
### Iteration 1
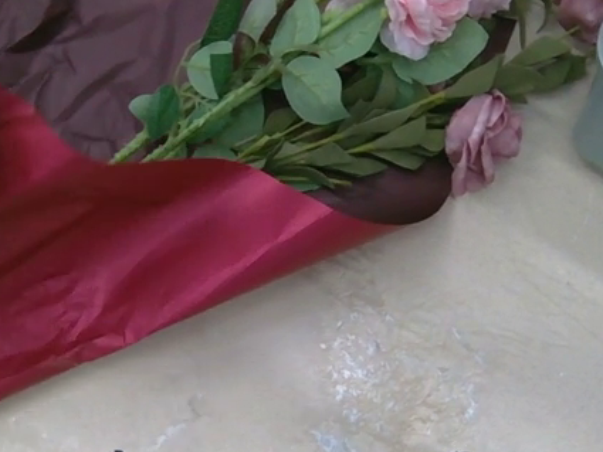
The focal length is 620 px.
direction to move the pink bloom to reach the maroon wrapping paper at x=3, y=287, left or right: left

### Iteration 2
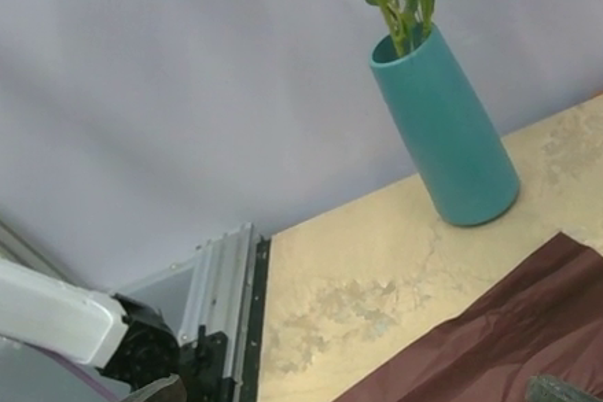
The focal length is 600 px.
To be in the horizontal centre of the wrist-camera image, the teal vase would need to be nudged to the left.
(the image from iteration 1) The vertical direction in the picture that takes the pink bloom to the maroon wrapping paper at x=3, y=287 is down.
